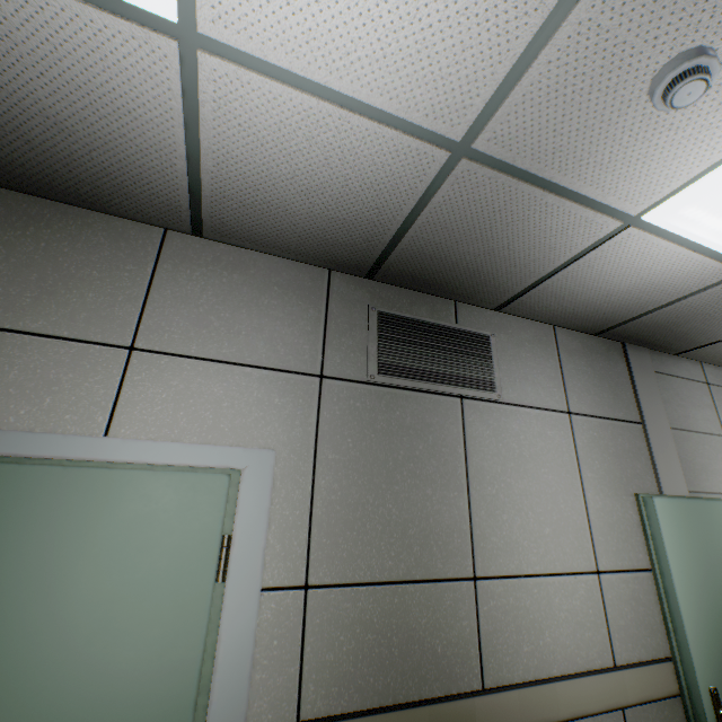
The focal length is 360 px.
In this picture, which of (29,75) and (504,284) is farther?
(504,284)

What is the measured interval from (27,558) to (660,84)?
2711 millimetres

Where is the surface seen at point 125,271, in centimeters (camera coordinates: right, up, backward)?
(-117, 44, -179)

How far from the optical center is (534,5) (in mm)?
1018

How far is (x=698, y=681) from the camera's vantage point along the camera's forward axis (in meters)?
1.94

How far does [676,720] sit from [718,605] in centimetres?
70

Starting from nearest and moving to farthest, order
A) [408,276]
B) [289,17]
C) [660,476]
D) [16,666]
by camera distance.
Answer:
[289,17], [16,666], [408,276], [660,476]

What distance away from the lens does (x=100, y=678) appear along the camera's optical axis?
1287mm

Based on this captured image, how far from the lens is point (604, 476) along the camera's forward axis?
99.0 inches

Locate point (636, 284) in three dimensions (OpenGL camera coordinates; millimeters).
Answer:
(1736, 479, -2271)

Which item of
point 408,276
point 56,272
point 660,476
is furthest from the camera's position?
point 660,476

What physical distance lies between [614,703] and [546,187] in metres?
2.68

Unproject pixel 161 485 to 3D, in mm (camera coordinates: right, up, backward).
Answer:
(-851, -533, -1543)

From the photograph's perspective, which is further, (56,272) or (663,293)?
(663,293)

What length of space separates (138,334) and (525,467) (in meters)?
2.32

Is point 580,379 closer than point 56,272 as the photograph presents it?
No

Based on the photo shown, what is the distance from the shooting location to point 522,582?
202 cm

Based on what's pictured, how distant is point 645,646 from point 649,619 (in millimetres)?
155

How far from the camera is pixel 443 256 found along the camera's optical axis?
2066 millimetres

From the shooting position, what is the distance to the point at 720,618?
220 cm

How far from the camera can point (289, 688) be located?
58.4 inches

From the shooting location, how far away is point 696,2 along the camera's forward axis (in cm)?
100

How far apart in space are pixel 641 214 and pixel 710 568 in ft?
7.50
